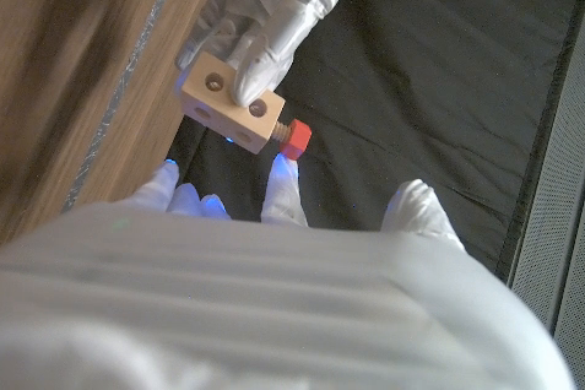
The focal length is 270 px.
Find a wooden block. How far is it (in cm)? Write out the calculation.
Pixel: (210, 107)
Endpoints: (183, 76), (272, 128)
Size in the image = √((272 − 183)² + (128 − 76)²) = 103 px
Actual size ≈ 5.9 cm
Depth = focal length × actual size ÷ size in the image = 270 × 5.9 ÷ 103 = 15.5 cm
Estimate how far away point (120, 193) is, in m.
0.429
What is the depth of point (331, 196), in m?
0.620
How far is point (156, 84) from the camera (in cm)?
40.2
